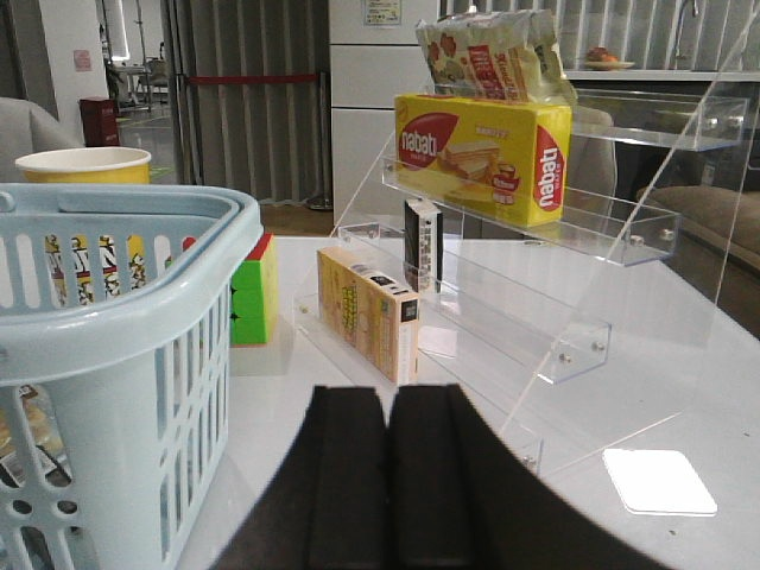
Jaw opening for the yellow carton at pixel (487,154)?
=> 90 millimeters wide.
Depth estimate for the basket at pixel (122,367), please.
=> Depth: 228 millimeters.
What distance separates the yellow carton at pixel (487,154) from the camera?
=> Depth: 481 millimeters.
